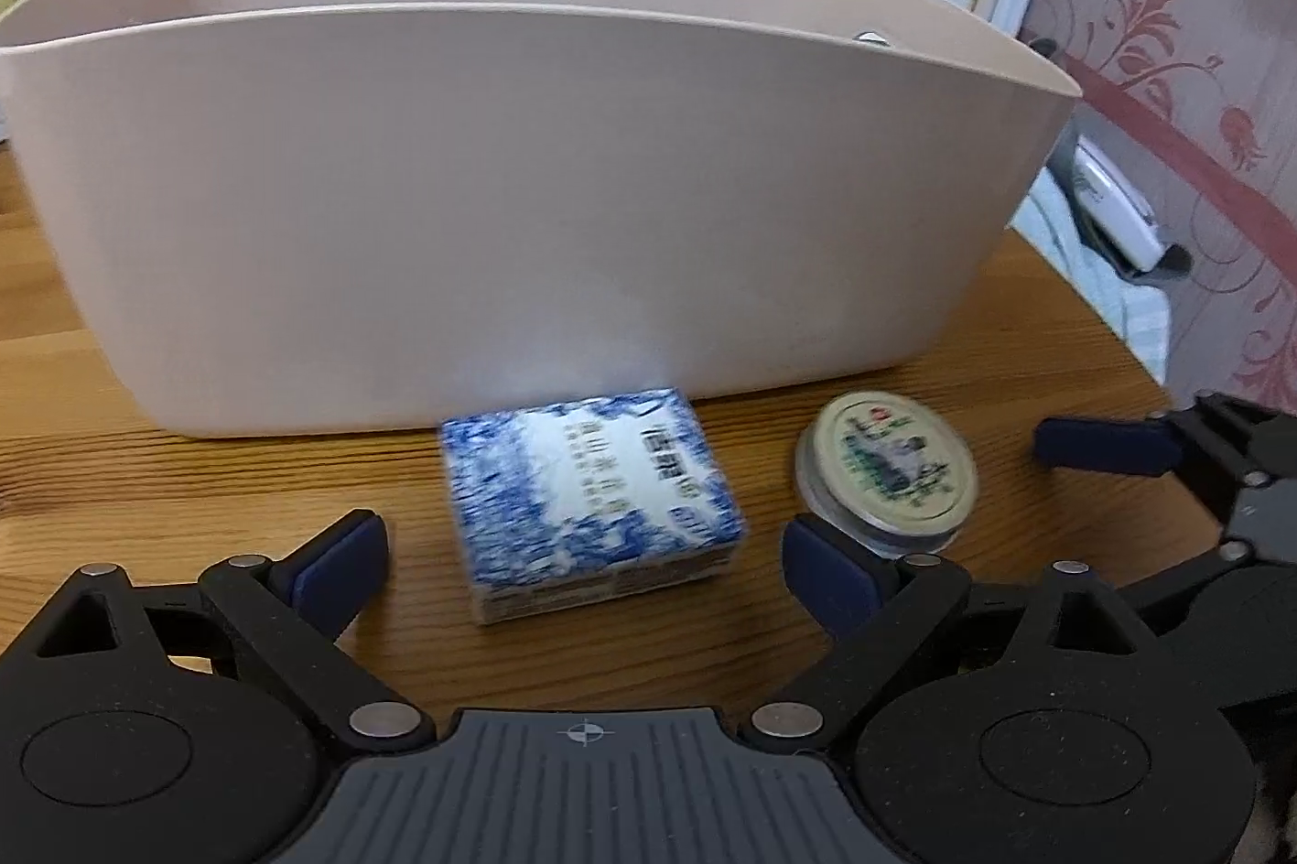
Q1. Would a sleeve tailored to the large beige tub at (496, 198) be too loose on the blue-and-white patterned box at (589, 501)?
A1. Yes.

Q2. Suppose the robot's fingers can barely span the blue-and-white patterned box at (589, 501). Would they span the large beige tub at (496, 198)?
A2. No.

